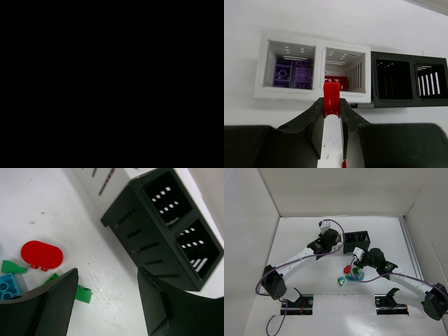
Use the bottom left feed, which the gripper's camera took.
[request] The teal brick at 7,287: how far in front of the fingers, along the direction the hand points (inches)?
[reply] approximately 0.4 inches
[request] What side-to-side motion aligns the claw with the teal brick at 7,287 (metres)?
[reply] 0.150 metres left
